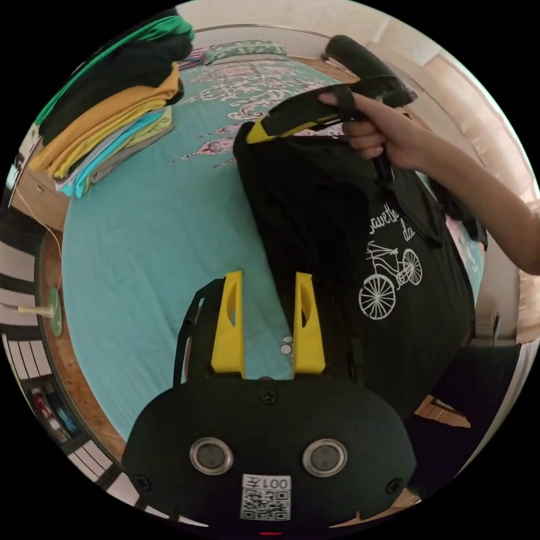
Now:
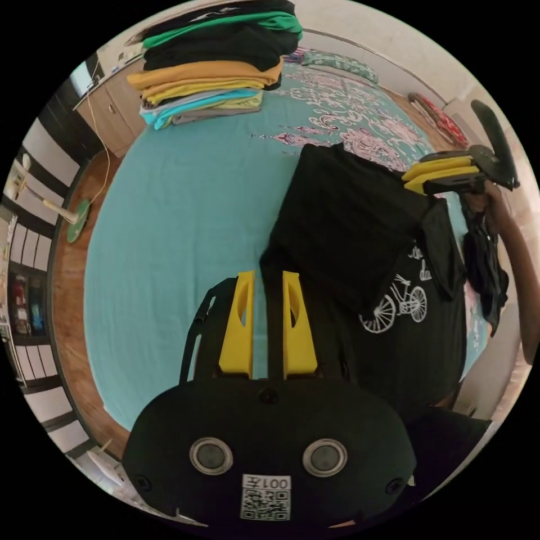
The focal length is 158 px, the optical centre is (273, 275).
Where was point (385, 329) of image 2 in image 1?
[390, 310]
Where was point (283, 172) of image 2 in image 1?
[222, 188]
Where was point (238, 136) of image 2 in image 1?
[160, 166]
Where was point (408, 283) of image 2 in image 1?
[396, 251]
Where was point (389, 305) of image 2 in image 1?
[387, 284]
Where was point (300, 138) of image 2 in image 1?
[226, 141]
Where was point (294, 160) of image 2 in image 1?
[230, 170]
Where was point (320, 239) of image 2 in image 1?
[291, 249]
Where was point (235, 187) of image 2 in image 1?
[176, 228]
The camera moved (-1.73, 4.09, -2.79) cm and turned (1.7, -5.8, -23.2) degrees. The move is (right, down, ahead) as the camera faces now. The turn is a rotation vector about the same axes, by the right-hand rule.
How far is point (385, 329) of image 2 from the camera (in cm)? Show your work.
In image 1: (390, 310)
Lens distortion: too large to triangulate
Depth ≈ 20.5 cm
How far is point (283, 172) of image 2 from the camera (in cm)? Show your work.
In image 1: (222, 188)
Lens distortion: too large to triangulate
Depth ≈ 24.0 cm
